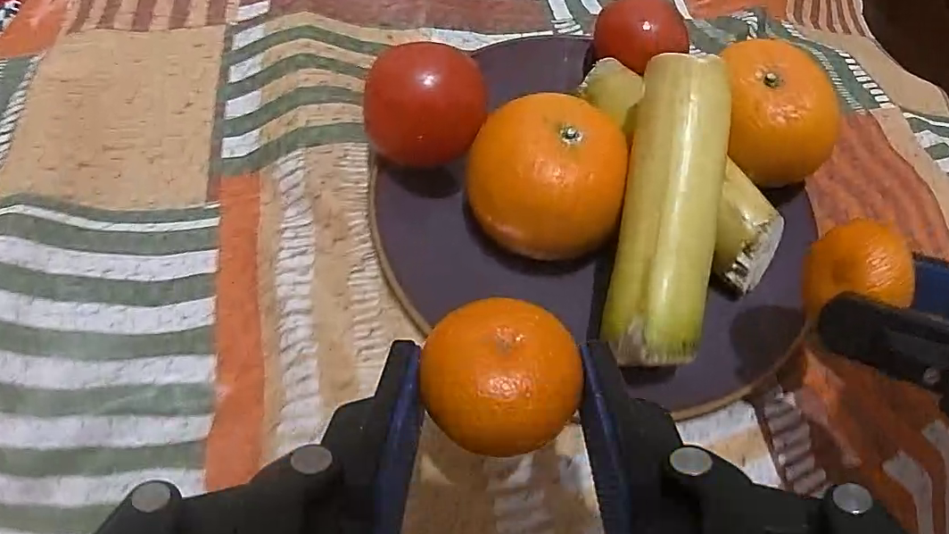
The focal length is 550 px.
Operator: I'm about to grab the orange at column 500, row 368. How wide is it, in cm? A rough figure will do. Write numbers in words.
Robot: three centimetres
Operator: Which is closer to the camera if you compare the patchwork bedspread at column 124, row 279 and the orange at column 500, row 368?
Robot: the orange
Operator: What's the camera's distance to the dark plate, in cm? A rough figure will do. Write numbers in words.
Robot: twenty centimetres
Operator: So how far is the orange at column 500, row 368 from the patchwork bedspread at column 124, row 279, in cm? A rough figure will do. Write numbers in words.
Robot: eighteen centimetres
